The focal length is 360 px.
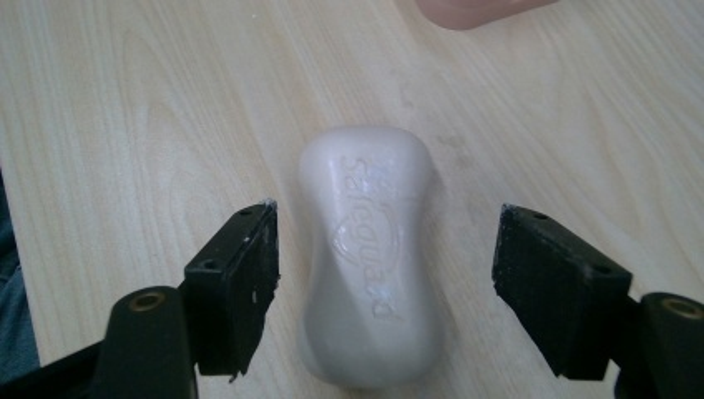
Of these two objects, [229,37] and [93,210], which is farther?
[229,37]

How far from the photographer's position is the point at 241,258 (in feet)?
0.238

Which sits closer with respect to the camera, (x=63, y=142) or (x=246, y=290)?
(x=246, y=290)

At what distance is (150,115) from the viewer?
166 mm

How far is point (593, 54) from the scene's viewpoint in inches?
7.07

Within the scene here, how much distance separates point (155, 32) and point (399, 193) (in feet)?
0.486

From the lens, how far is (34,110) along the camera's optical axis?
16.6cm

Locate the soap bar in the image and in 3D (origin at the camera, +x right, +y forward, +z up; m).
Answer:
[371,250], at (0.007, 0.122, -0.017)

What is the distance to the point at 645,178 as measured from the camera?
16.4 cm

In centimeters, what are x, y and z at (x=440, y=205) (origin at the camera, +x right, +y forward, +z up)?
(3.9, 15.9, -0.3)

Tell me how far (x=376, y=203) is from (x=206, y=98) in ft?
0.328

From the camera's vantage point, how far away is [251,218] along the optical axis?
8.7cm

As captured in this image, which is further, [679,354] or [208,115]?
[208,115]

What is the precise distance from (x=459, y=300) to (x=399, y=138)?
0.071 meters

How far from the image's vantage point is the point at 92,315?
144 mm

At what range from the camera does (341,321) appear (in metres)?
0.115

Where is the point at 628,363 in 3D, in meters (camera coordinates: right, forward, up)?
(0.050, 0.065, -0.030)

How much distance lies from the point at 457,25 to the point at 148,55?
0.500 feet
